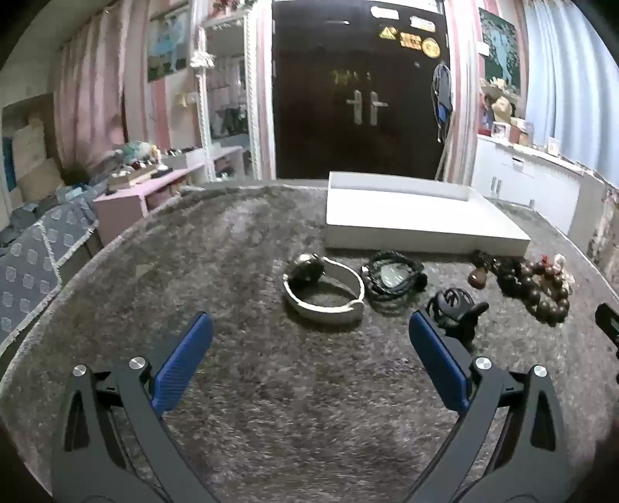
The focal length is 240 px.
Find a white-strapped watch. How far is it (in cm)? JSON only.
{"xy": [304, 271], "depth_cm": 21.9}
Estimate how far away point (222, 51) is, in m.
1.19
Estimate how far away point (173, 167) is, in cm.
132.5
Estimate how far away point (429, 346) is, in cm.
8.6
